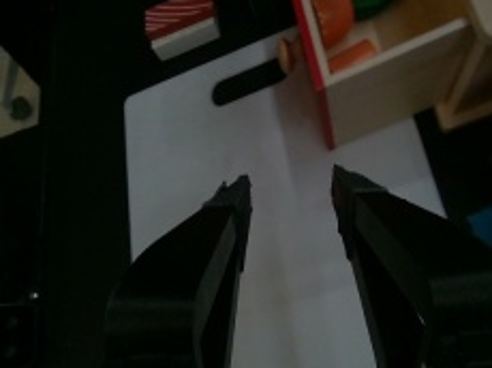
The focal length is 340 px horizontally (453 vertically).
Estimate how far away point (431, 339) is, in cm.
7.4
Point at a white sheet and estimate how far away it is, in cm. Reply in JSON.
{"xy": [257, 281], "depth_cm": 28.8}
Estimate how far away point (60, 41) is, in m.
0.422
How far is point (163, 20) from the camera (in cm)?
35.4
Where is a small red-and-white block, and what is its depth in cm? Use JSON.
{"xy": [182, 18], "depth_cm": 34.9}
